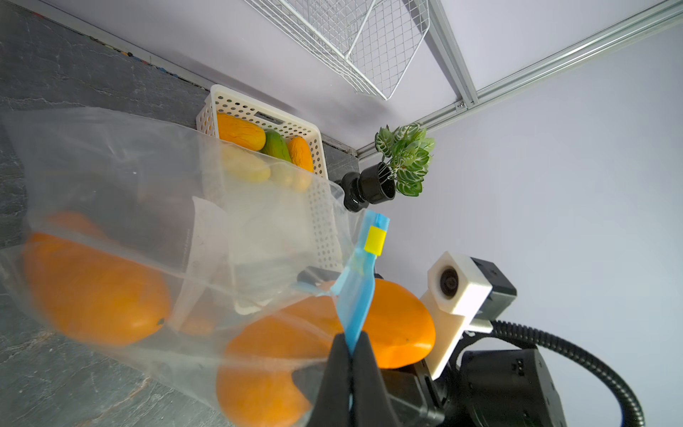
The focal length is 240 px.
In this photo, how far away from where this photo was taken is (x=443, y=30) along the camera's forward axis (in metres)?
0.435

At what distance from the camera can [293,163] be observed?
0.535 metres

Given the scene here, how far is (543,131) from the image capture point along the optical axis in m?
0.610

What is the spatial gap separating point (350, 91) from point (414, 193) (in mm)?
289

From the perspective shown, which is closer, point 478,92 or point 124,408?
point 124,408

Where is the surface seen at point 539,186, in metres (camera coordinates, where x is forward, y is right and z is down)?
(0.609, 0.495, -0.058)

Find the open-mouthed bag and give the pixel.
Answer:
(110, 178)

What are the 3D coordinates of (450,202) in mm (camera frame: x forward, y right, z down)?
(723, 318, -22)

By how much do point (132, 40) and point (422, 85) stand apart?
1.946 ft

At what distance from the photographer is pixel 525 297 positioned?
0.613m

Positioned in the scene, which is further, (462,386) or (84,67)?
(84,67)

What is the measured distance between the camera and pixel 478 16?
0.450 m

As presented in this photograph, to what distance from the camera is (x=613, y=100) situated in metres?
0.543

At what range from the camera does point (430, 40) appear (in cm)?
47.9

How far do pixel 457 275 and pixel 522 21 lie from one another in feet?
1.931

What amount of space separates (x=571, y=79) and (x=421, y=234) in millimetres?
515

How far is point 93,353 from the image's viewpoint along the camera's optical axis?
27.6 cm

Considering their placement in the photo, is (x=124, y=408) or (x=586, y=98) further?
(x=586, y=98)
